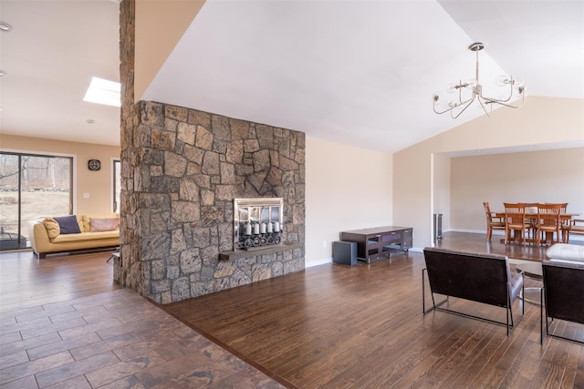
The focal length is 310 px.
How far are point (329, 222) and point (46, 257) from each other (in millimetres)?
5770

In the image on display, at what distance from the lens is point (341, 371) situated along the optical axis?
7.70 feet

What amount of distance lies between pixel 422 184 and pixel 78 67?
7.03 meters

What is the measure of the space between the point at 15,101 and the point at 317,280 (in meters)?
6.09

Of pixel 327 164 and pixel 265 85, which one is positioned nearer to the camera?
pixel 265 85

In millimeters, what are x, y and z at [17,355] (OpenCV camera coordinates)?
(-2093, 1233, 2350)

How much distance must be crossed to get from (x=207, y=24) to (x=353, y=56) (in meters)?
1.68

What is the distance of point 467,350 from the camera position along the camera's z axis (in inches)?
106

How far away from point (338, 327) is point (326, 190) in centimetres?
337

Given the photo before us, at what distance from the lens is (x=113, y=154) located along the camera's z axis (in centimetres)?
826

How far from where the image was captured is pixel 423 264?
5.98m

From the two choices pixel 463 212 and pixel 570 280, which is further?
pixel 463 212

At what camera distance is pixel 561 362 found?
248cm

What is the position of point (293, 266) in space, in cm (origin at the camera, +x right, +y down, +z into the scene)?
(2, 127, 542)

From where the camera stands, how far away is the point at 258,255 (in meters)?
4.69

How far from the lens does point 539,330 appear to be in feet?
10.1

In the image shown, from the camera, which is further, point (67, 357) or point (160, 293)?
point (160, 293)

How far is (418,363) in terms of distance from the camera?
8.08ft

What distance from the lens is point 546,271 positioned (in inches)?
109

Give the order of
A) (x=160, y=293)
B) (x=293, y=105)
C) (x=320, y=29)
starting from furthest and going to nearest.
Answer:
(x=293, y=105), (x=160, y=293), (x=320, y=29)

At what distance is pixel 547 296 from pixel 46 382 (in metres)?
4.03

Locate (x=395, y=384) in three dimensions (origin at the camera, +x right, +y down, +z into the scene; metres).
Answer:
(0.73, 1.35, 2.17)

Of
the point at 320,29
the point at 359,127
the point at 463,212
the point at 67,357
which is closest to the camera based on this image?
the point at 67,357
